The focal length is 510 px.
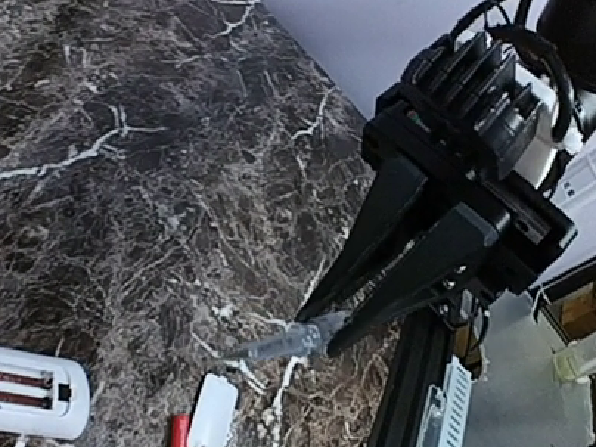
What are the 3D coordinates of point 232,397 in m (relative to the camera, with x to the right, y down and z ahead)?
(-0.047, 0.121, 0.338)

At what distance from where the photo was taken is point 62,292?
11.57 inches

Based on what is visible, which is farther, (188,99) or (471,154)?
(188,99)

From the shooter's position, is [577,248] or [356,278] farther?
[577,248]

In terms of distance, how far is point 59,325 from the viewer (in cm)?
28.2

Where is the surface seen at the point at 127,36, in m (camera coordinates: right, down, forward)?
(-0.169, -0.183, 0.458)

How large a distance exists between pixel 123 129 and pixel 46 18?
0.438 ft

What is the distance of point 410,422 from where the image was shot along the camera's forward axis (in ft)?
1.49

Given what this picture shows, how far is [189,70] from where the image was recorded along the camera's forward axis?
0.50m

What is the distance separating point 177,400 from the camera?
0.31m

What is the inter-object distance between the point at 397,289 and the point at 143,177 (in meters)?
0.26

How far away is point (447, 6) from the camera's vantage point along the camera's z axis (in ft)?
2.23

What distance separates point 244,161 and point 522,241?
0.34 meters

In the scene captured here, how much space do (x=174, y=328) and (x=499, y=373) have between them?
47.2 cm

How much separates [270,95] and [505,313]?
477 mm

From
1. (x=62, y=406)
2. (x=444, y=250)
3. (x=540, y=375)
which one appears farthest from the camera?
(x=540, y=375)

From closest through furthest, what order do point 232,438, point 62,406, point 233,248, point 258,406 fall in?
point 62,406 < point 232,438 < point 258,406 < point 233,248

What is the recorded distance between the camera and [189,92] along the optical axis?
1.578 ft

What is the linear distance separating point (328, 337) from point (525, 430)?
0.55m

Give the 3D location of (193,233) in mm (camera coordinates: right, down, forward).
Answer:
(-83, 8, 398)

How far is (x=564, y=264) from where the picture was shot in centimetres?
80.6

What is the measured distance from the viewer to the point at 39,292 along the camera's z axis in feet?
0.93

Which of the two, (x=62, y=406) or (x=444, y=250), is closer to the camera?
(x=444, y=250)
